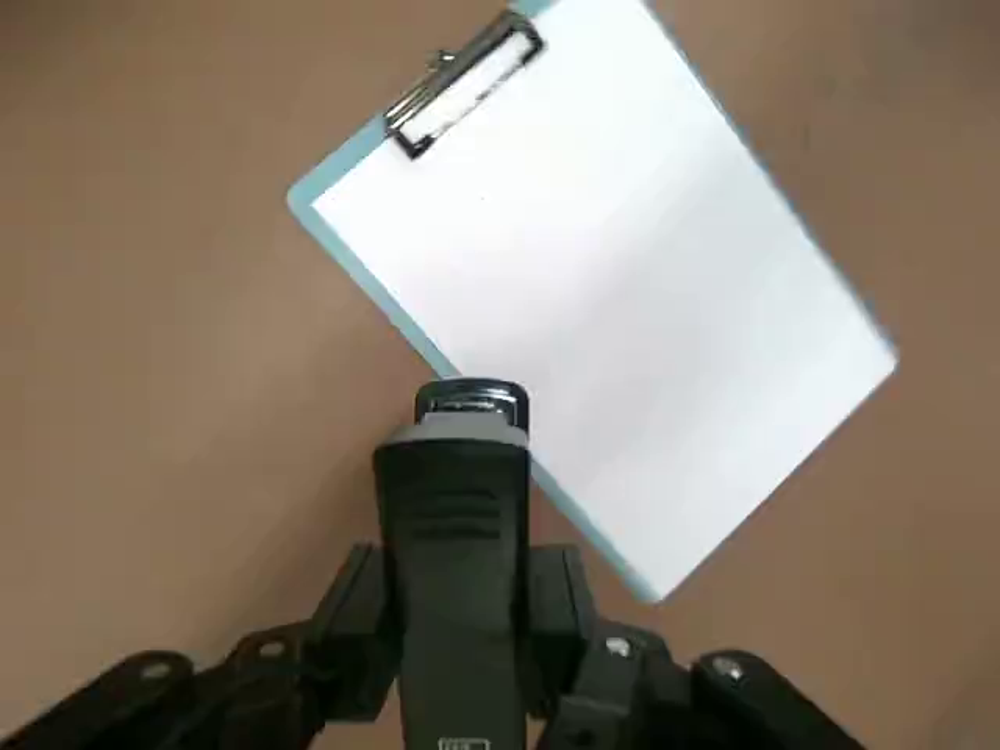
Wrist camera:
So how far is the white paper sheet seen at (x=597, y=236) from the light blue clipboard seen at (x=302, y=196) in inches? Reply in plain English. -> I'd say 6.2 inches.
